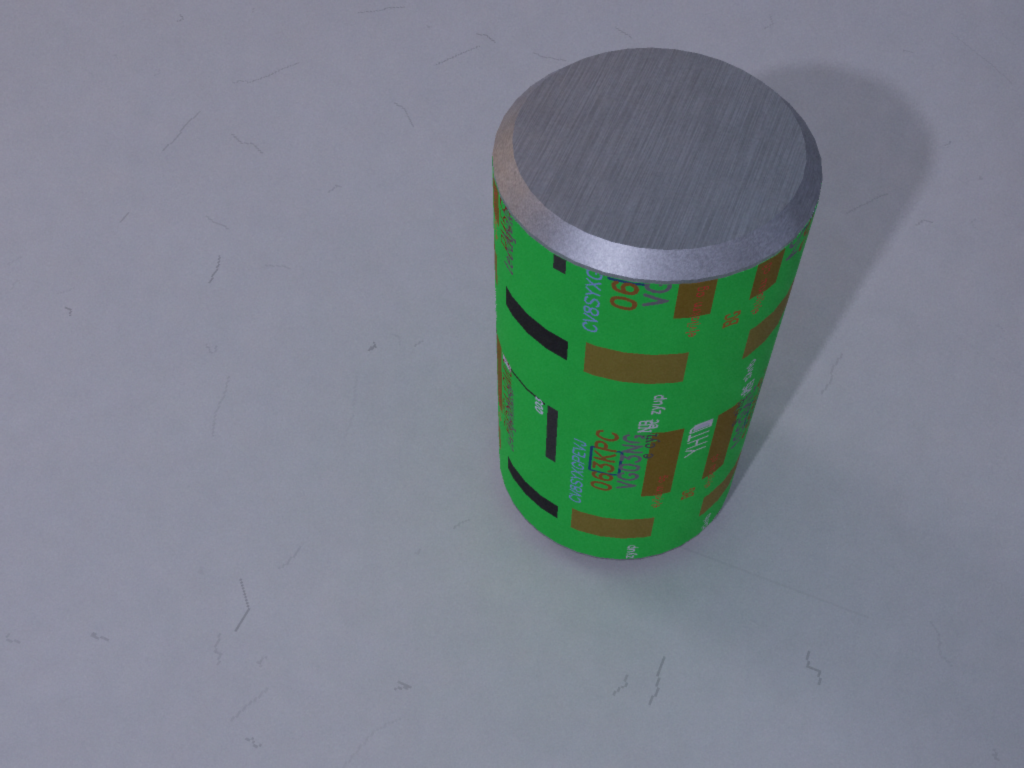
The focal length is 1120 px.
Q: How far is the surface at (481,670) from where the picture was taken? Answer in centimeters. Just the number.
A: 28.5
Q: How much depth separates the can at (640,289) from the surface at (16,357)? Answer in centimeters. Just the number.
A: 13.5
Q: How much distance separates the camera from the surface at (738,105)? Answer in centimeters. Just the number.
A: 22.7
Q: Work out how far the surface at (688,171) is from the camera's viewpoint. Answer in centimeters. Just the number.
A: 21.6
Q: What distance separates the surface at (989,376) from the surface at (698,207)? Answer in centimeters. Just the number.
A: 17.1
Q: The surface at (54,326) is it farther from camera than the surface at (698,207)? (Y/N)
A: Y
